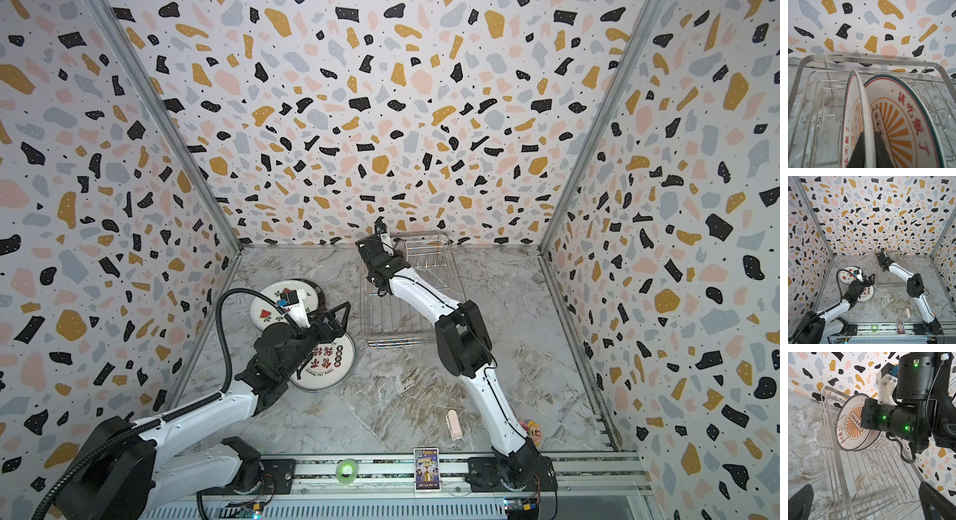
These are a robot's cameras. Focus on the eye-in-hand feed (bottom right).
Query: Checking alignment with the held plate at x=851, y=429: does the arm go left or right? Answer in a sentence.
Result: To line up with the held plate at x=851, y=429, the gripper must shift left.
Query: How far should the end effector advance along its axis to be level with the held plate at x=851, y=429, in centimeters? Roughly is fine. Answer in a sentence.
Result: Along where the gripper points, the separation between its tips and the held plate at x=851, y=429 is 25 cm.
